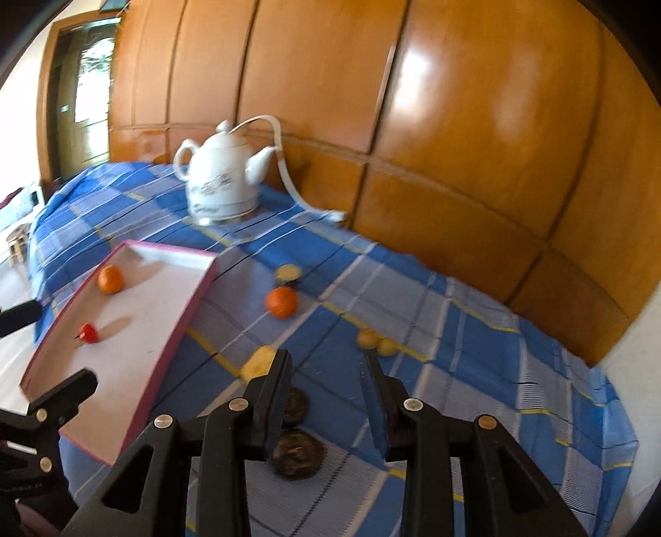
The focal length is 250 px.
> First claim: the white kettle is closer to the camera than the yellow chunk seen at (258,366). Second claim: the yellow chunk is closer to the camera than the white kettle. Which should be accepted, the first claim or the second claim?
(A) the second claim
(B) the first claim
(A) the second claim
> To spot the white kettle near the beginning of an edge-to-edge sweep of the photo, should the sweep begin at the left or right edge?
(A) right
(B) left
(B) left
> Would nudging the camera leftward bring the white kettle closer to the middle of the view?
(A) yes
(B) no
(A) yes
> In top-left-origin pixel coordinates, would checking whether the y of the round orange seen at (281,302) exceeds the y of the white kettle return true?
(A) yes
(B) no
(A) yes
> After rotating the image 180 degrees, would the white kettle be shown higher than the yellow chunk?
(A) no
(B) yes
(A) no
